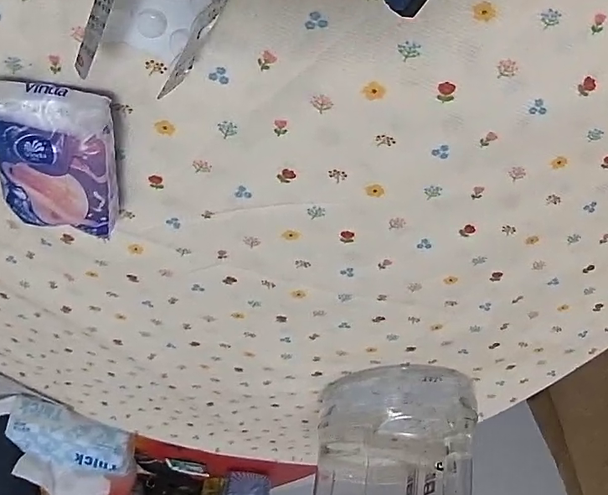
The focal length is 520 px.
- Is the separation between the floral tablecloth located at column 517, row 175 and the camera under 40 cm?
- yes
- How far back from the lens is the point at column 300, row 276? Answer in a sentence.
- The camera is separated from the point at column 300, row 276 by 26.6 cm.
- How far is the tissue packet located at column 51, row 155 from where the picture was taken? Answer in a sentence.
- In this image, the depth of the tissue packet located at column 51, row 155 is roughly 17.6 cm.
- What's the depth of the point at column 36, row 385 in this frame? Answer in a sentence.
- The depth at the point at column 36, row 385 is 47.5 cm.
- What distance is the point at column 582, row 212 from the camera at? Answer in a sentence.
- As far as I can tell, the point at column 582, row 212 is 21.9 cm from the camera.
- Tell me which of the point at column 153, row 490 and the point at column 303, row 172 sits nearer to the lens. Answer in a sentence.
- Looking at the point at column 153, row 490 and the point at column 303, row 172, the camera sits closer to the point at column 303, row 172.
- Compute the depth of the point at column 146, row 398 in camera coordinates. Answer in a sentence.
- Seen from the camera, the point at column 146, row 398 lies at a depth of 45.7 cm.
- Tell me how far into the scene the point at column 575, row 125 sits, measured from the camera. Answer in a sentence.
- The depth at the point at column 575, row 125 is 18.0 cm.
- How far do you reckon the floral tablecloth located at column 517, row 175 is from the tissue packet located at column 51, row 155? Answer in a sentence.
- The real-world distance between the floral tablecloth located at column 517, row 175 and the tissue packet located at column 51, row 155 is approximately 18.8 cm.
